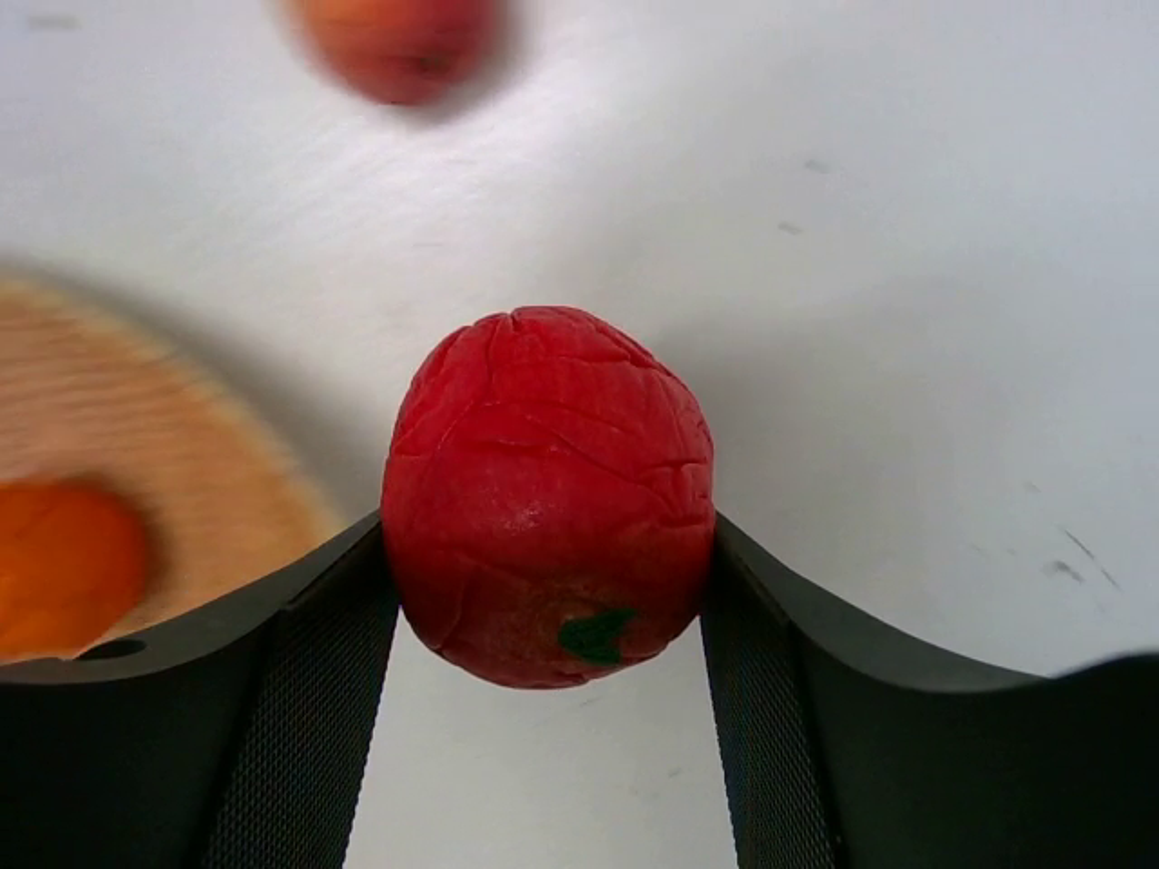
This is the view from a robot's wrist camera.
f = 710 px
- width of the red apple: 6 centimetres.
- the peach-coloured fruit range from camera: 21 centimetres.
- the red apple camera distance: 11 centimetres.
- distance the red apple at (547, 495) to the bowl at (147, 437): 24 centimetres.
